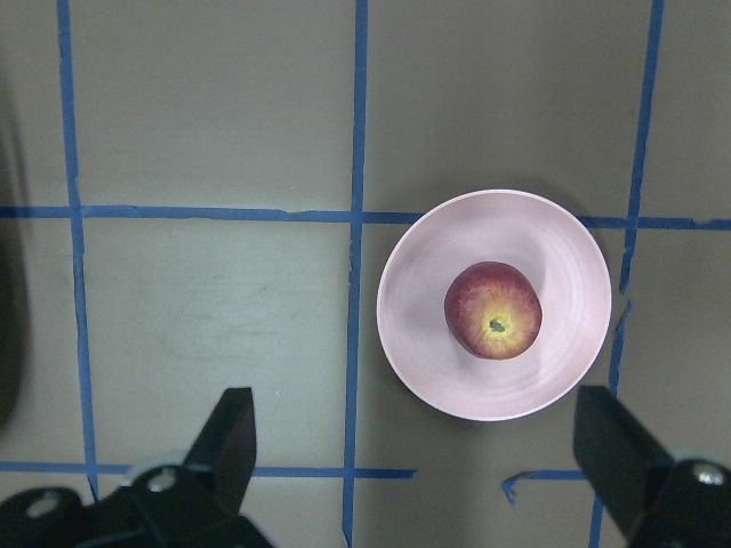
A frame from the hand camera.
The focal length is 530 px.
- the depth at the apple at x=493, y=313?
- ~15.7 inches
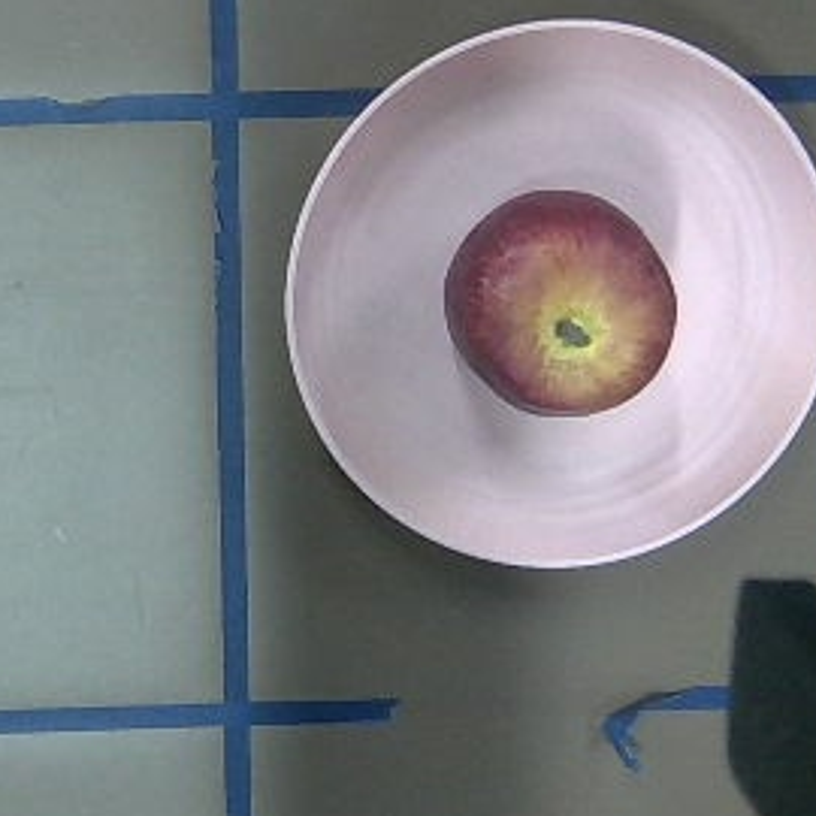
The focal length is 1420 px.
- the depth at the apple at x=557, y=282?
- ~17.8 inches
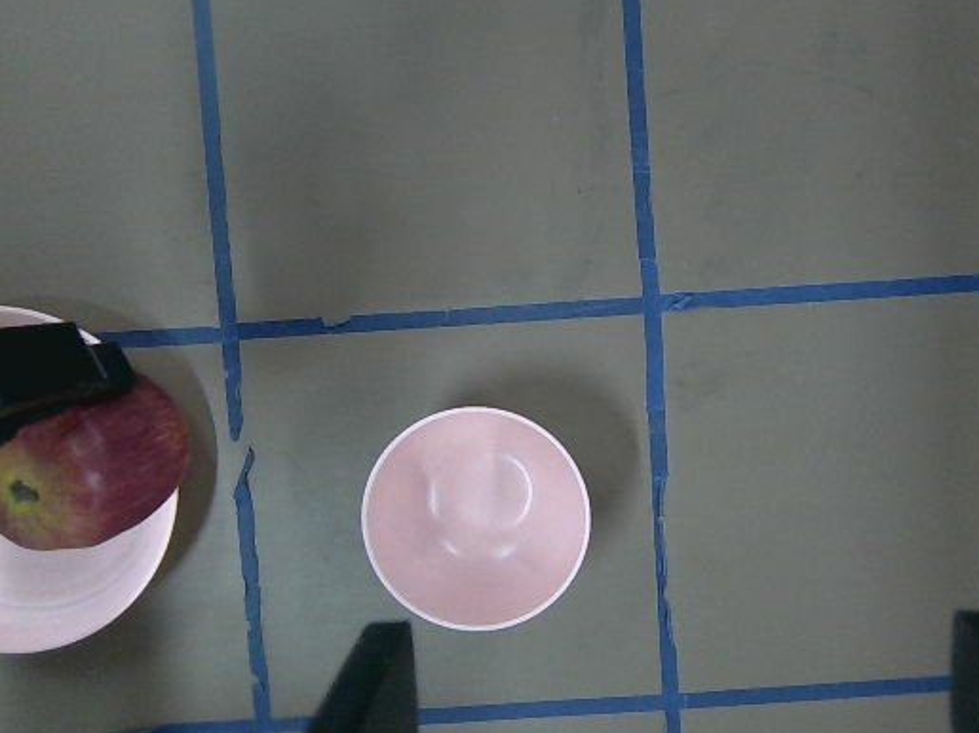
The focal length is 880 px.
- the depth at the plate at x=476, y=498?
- ~20.2 inches
